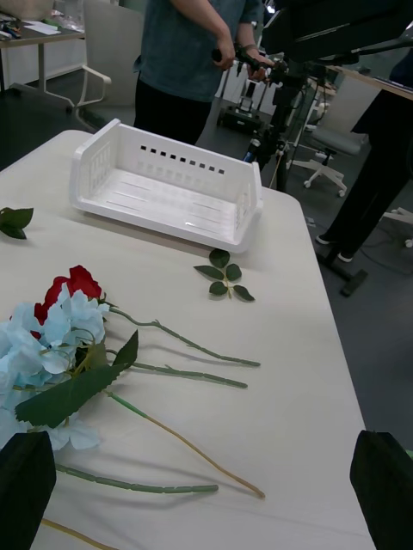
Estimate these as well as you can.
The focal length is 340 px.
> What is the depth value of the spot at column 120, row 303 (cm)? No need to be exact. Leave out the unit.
52
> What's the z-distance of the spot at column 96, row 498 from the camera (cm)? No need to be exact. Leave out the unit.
32
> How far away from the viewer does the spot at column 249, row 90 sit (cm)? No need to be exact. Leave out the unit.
457
